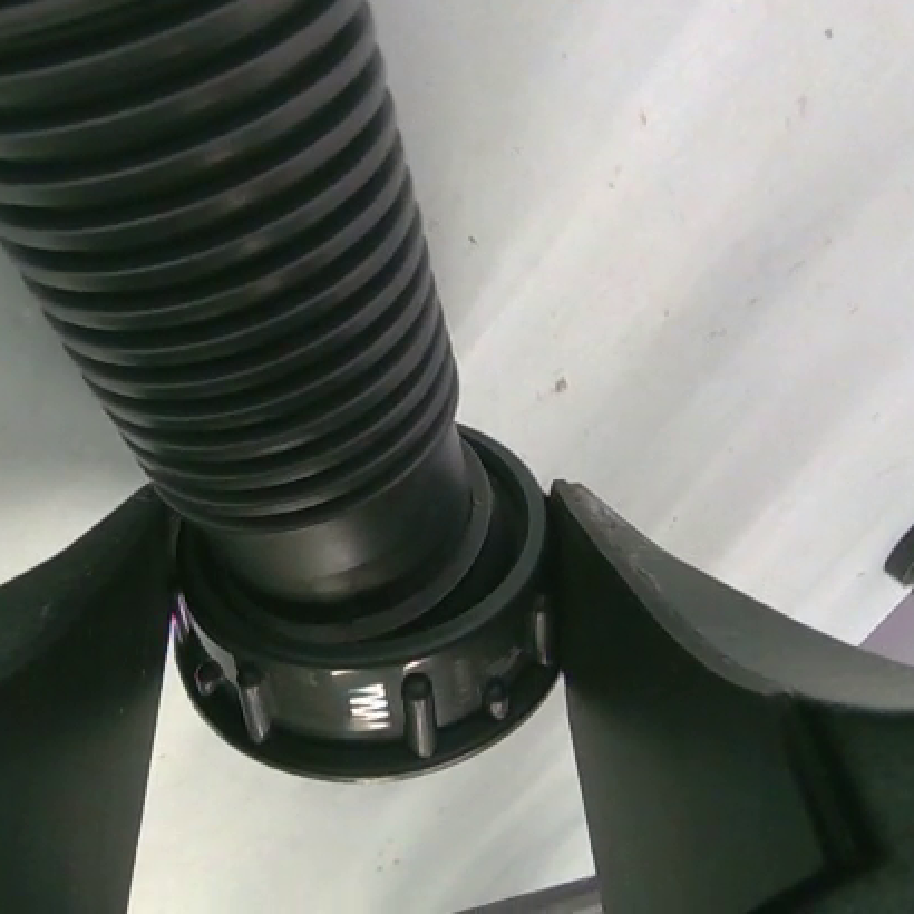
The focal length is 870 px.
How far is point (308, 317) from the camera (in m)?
0.088
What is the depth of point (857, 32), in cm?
18.8
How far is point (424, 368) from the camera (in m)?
0.102
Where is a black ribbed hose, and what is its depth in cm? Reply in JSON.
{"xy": [128, 32], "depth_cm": 7.0}
